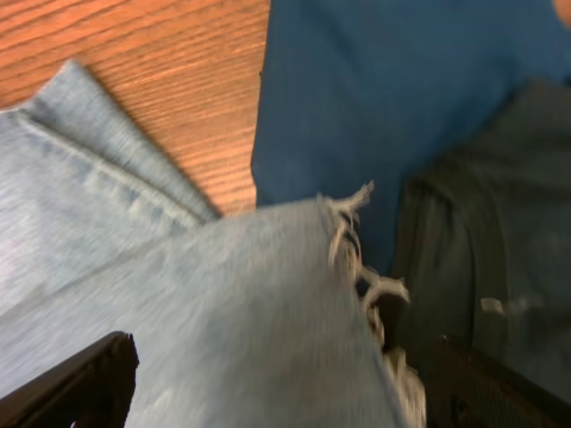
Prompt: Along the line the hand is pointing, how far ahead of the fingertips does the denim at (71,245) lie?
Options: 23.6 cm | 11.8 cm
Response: 11.8 cm

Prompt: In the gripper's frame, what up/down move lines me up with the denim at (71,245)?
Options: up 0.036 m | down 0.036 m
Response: down 0.036 m

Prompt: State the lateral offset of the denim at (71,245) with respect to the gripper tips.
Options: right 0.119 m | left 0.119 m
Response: left 0.119 m

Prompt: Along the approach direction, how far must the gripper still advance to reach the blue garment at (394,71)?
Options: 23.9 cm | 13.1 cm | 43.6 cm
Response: 13.1 cm

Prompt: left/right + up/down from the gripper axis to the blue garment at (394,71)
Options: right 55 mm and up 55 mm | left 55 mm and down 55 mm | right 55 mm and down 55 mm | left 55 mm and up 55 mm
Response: right 55 mm and up 55 mm

